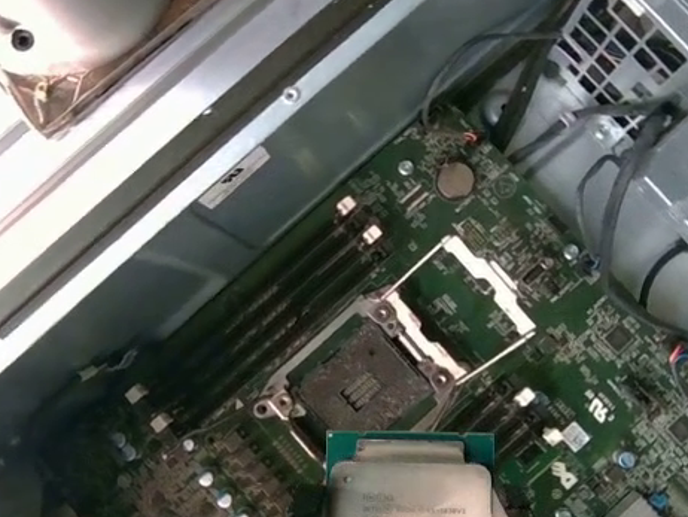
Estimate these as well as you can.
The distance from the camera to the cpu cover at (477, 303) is 317 millimeters.
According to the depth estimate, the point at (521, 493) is 143 millimeters from the camera.
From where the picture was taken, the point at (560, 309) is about 313 millimeters away.
